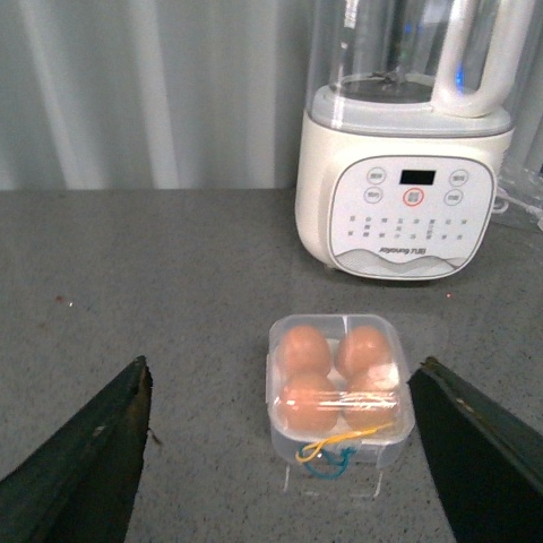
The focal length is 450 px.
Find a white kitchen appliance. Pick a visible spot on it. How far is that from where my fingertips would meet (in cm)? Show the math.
Where the fingertips would meet: at (279, 373), depth: about 10.2 cm
White kitchen appliance: at (412, 215), depth: about 43.4 cm
Forward = object depth - fingertip depth = 43.4 - 10.2 = 33.2 cm
Right of the fingertips: about 15.8 cm
Down from the fingertips: about -8.2 cm
Total distance = sqrt(forward^2 + right^2 + down^2) = sqrt(33.2^2 + 15.8^2 + (-8.2)^2) = 37.7 cm
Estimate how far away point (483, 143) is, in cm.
40.5
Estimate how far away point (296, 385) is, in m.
0.303
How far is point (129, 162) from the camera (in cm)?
71.3
